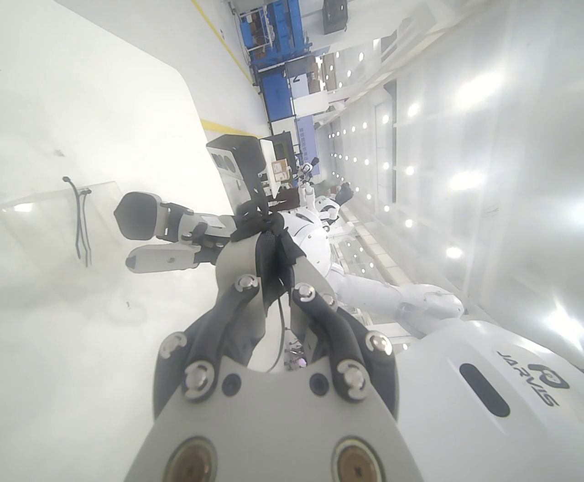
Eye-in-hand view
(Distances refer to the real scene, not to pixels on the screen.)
The distance from pixel <52, 196> to pixel <120, 261> is 10.8 centimetres.
The distance from pixel <284, 40> to pixel <52, 13> is 576.0 centimetres.
The distance from pixel <519, 196> to pixel <429, 474> is 485.1 centimetres.
